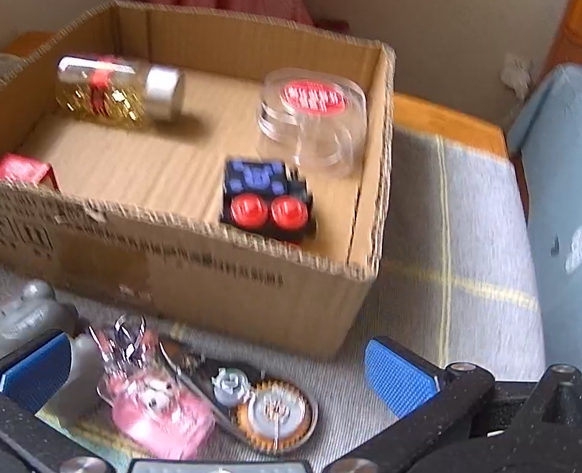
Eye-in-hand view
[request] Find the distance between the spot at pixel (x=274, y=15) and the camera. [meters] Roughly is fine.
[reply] 0.95 m.
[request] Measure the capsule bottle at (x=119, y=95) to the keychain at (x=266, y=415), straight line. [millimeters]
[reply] I get 239 mm.
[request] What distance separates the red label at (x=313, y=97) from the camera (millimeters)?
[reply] Its depth is about 310 mm.
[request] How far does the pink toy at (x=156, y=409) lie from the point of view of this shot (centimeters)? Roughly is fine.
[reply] It's 19 cm away.
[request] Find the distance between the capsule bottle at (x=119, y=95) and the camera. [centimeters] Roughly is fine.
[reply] Roughly 30 cm from the viewpoint.
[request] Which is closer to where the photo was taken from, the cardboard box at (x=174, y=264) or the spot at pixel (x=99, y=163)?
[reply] The cardboard box at (x=174, y=264) sits closer.
